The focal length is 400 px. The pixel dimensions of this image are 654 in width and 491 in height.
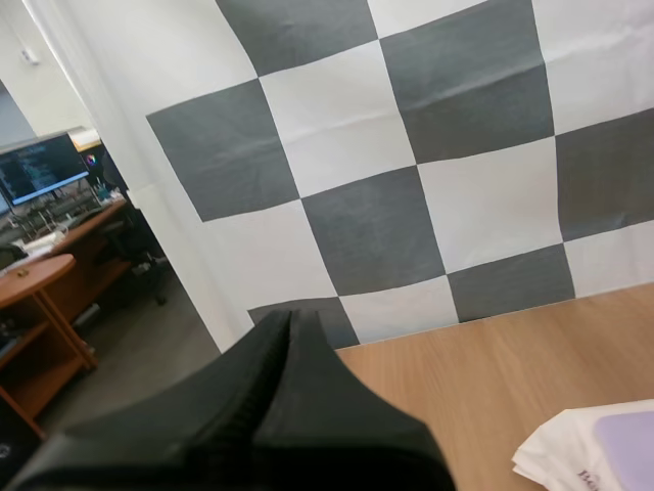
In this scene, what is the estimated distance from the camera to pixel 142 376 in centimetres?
204.7

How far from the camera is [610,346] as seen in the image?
1.452 ft

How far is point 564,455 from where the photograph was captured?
314mm

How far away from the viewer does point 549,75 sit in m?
0.416

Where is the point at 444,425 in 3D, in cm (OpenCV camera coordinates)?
(11.9, 19.6, 42.7)

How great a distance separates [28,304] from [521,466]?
2405mm

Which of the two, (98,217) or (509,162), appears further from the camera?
(98,217)

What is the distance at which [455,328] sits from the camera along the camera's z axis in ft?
1.827

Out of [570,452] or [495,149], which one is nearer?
[570,452]

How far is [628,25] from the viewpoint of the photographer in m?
0.391

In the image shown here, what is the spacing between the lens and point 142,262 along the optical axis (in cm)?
313.5

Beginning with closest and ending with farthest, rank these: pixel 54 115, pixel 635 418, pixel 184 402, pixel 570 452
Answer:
1. pixel 184 402
2. pixel 635 418
3. pixel 570 452
4. pixel 54 115

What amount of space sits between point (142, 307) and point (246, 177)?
2767 millimetres

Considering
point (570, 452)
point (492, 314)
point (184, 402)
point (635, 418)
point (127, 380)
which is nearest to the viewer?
point (184, 402)

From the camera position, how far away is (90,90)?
466mm

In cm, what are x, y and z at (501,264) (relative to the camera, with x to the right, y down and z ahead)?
(22.3, 2.8, 53.0)

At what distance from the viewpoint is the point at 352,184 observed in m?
0.506

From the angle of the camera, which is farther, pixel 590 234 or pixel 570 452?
pixel 590 234

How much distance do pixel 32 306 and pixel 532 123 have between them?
2.407 m

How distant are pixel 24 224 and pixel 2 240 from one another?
0.190 m

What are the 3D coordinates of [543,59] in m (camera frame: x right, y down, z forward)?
(0.219, -0.192, 0.412)

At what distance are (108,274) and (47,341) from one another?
35.71 inches

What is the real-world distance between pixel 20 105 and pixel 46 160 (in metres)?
1.041
